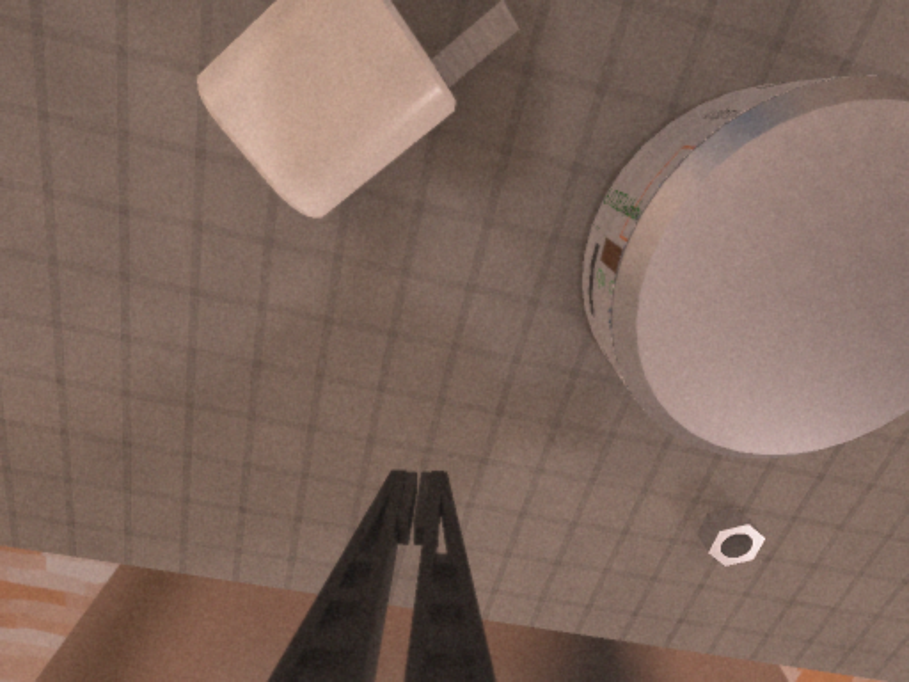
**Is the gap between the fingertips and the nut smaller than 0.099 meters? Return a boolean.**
False

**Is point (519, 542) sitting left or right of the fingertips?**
right

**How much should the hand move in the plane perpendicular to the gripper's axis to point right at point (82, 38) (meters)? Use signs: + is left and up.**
[0.078, 0.090]

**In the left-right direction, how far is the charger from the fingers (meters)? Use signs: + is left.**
0.016

